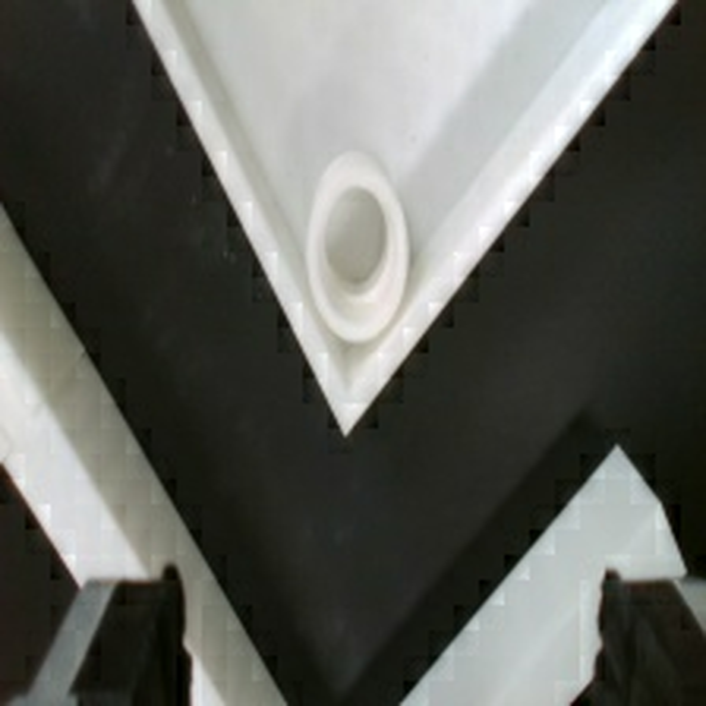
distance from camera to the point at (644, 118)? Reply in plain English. In camera coordinates, the point at (644, 118) has a depth of 18.0 cm.
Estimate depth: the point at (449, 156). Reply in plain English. The point at (449, 156) sits 17.9 cm from the camera.
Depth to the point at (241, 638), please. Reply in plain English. Along the camera's viewing axis, the point at (241, 638) is 19.9 cm out.
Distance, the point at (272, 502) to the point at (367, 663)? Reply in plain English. The 3D distance between the point at (272, 502) and the point at (367, 663) comes to 5.8 cm.
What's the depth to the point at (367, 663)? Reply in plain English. Looking through the camera, the point at (367, 663) is about 21.3 cm away.
